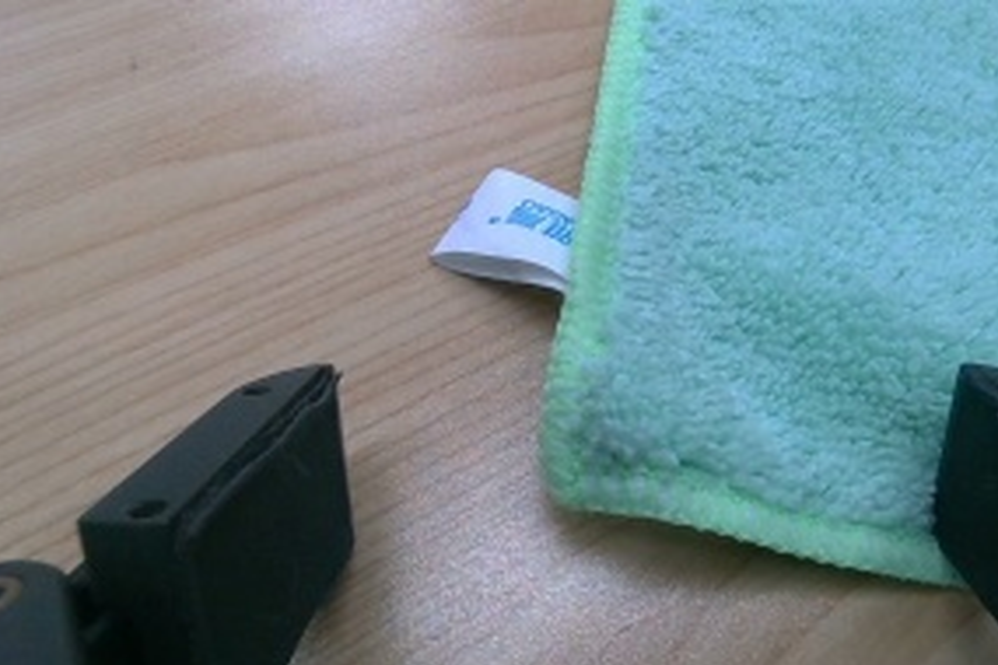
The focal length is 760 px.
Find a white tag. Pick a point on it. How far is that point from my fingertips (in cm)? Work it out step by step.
Where the fingertips would meet: pixel (664, 463), depth ~ 11.2 cm
White tag: pixel (506, 243), depth ~ 11.4 cm
Forward = object depth - fingertip depth = 11.4 - 11.2 = 0.2 cm
Right of the fingertips ~ -2.4 cm
Down from the fingertips ~ -3.3 cm
Distance = sqrt(forward**2 + right**2 + down**2) = sqrt(0.2**2 + (-2.4)**2 + (-3.3)**2) = 4.1 cm
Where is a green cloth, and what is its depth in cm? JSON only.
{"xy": [912, 187], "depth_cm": 11.6}
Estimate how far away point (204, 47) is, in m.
0.140
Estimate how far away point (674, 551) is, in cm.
9.7
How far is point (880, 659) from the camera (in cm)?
9.4
